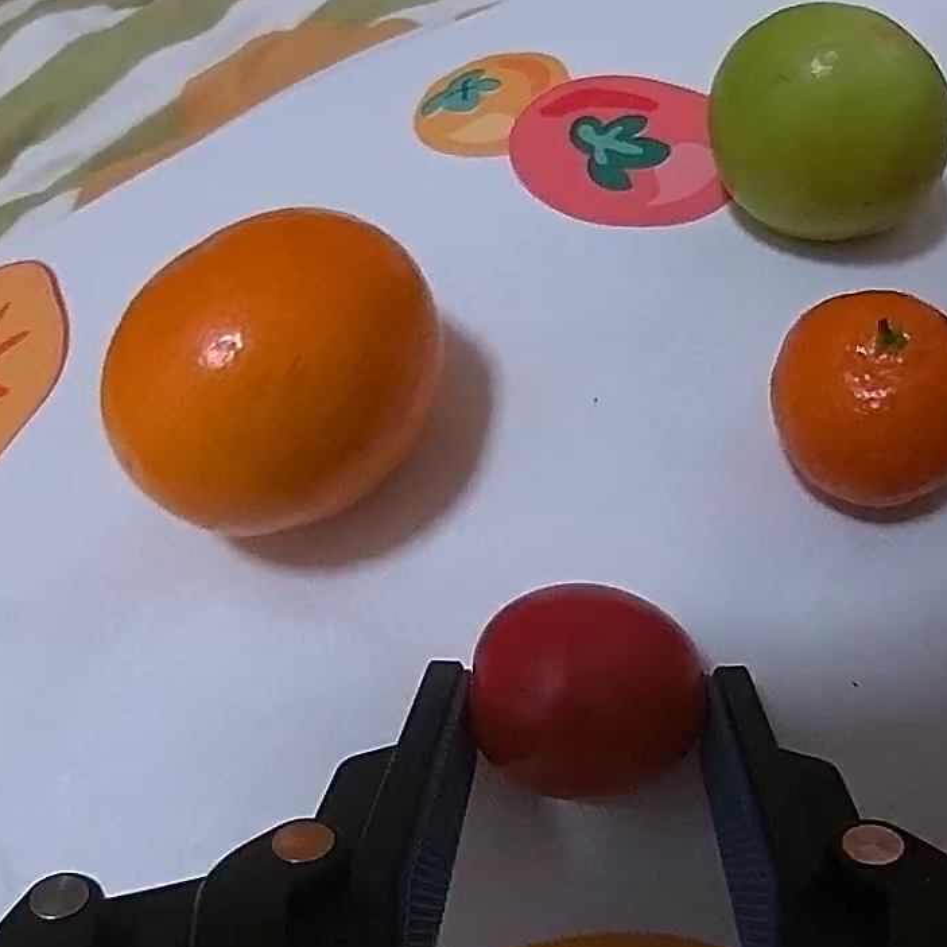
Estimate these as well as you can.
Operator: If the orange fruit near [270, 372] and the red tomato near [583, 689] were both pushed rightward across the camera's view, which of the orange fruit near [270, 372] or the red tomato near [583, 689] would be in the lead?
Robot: the red tomato
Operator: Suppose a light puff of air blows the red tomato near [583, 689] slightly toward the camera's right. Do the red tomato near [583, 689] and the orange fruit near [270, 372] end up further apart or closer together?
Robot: further apart
